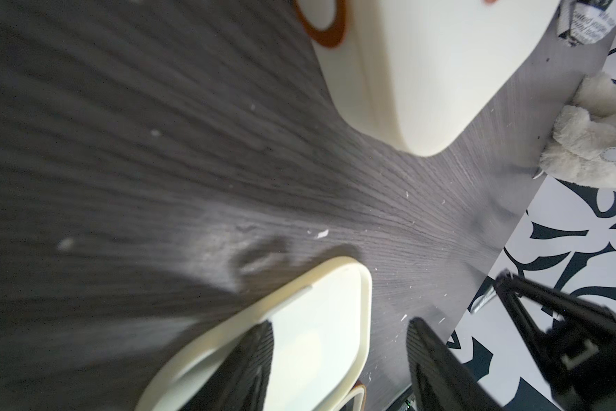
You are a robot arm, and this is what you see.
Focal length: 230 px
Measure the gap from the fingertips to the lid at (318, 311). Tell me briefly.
2.0 centimeters.
